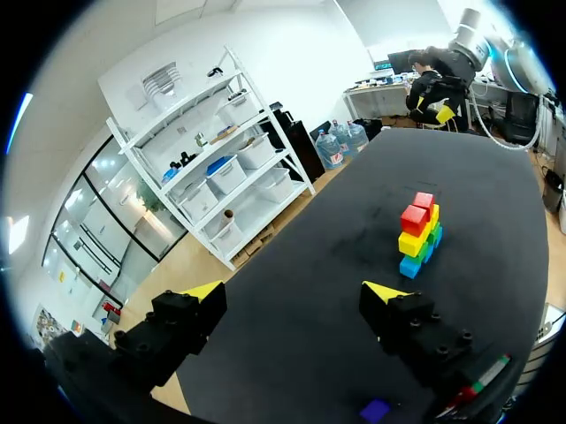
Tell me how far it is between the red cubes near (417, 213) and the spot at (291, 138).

Approx. 69.5 inches

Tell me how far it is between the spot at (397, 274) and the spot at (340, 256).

Approx. 4.9 inches

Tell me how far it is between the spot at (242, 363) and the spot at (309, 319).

Approx. 6.4 inches

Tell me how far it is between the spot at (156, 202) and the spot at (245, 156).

Approx. 78.7 inches

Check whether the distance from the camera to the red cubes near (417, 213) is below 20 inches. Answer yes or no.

Yes

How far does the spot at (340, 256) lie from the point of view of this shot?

Approx. 14.6 inches

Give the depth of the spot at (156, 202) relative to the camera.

Approx. 94.1 inches

